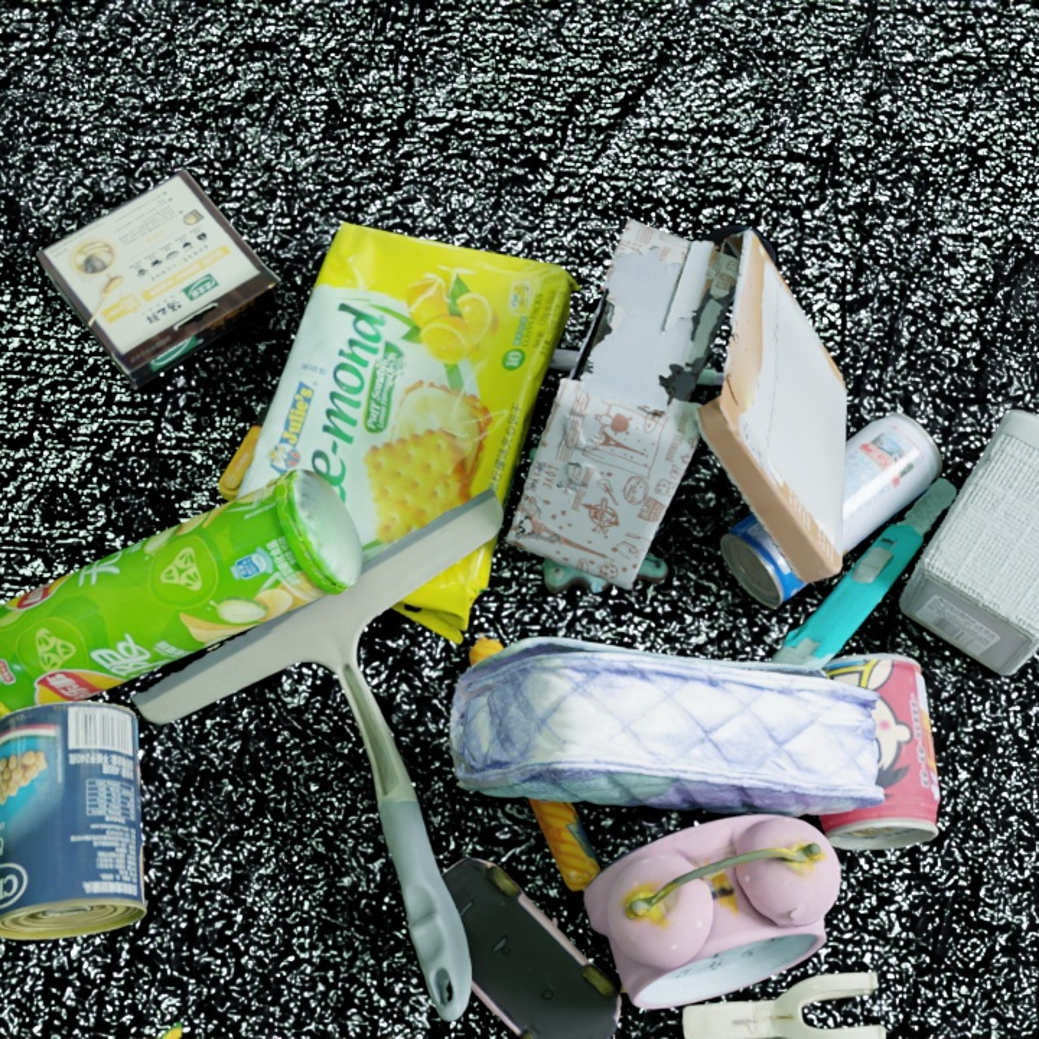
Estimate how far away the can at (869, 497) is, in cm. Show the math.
Opposite edges: (737, 583), (928, 433)
Real size ≈ 14.5 cm
Size in the image = √((928 - 737)² + (583 - 433)²) = 243 px
Focal length ≈ 1320 px
Depth = focal length × real size / size in the image = 1320 × 14.5 / 243 = 78.8 cm
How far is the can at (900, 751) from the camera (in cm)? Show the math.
Opposite edges: (879, 654), (879, 849)
Real size ≈ 10.6 cm
Size in the image = 849 - 654 = 195 px
Depth = focal length × real size / size in the image = 1320 × 10.6 / 195 = 71.8 cm
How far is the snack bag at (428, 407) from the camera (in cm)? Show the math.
Opposite edges: (539, 261), (404, 616)
Real size ≈ 23.0 cm
Size in the image = √((539 - 404)² + (616 - 261)²) = 380 px
Depth = focal length × real size / size in the image = 1320 × 23.0 / 380 = 79.9 cm
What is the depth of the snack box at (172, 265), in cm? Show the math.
Opposite edges: (90, 329), (227, 220)
Real size ≈ 11.4 cm
Size in the image = √((227 - 90)² + (329 - 220)²) = 175 px
Depth = focal length × real size / size in the image = 1320 × 11.4 / 175 = 86.0 cm
